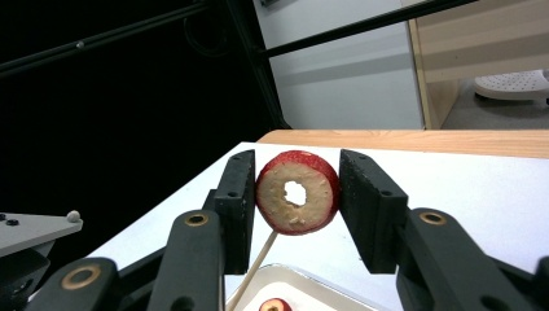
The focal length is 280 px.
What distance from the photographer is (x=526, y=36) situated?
1.041 m

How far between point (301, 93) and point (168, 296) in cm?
175.1

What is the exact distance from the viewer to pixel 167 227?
45.6 centimetres

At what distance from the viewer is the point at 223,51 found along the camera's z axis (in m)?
1.512

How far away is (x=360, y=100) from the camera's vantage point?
152.6 centimetres

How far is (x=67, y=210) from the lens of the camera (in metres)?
1.116

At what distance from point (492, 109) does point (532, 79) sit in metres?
0.213

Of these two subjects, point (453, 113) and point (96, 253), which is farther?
point (453, 113)

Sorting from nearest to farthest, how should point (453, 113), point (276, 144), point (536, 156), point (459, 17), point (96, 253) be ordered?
point (536, 156) < point (96, 253) < point (276, 144) < point (459, 17) < point (453, 113)

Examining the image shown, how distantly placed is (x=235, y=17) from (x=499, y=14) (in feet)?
3.619

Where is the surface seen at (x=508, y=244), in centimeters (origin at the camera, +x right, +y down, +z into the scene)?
(19.2, 7.3, 22.9)

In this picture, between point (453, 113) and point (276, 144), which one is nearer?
point (276, 144)

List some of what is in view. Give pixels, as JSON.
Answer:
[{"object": "cored red fruit slice", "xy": [298, 193]}]

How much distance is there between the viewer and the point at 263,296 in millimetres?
271

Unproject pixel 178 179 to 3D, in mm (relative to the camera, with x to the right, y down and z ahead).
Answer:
(-481, 122, 1411)

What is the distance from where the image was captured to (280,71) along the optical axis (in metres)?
1.769

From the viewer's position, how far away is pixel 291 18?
1532 millimetres

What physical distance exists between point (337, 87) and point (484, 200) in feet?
4.502
